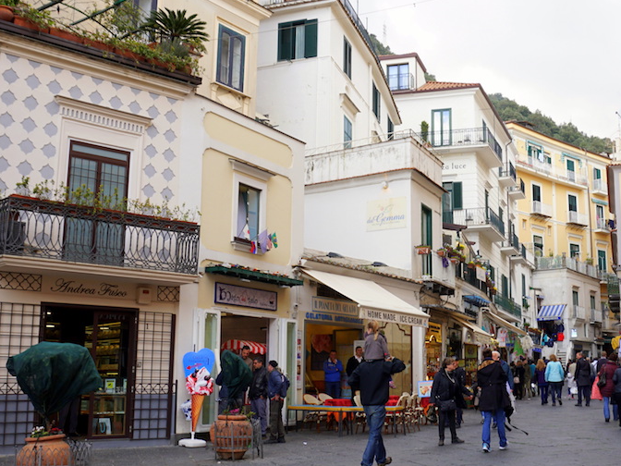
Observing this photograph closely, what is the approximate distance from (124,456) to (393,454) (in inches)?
160

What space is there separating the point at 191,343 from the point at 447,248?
1222 cm

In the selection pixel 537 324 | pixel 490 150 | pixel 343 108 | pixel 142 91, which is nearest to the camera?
pixel 142 91

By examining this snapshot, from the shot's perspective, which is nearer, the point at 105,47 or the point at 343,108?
the point at 105,47

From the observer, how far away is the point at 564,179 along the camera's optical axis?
51.7 meters

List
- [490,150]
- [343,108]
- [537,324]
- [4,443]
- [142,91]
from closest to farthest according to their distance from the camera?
[4,443]
[142,91]
[343,108]
[490,150]
[537,324]

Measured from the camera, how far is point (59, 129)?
44.3 feet

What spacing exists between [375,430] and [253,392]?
481 centimetres

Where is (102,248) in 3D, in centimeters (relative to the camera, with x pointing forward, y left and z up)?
(1303, 335, -24)

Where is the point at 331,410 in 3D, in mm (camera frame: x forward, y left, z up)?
(15494, -429, -3515)

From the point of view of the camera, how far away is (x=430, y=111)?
37386 millimetres

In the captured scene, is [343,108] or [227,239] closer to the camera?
[227,239]

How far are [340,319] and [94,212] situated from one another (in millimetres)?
7855

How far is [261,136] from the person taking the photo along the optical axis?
56.0 ft

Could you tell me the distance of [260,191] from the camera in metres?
17.0

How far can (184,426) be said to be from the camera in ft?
46.8

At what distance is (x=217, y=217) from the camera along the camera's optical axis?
15.7m

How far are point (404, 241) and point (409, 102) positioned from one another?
18151 mm

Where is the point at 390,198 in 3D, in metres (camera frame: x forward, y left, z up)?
(22.31, -2.32, 1.00)

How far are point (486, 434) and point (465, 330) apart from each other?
15946 mm

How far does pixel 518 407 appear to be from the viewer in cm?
2423

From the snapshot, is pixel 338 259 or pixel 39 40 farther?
pixel 338 259

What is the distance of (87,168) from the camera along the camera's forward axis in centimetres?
1382
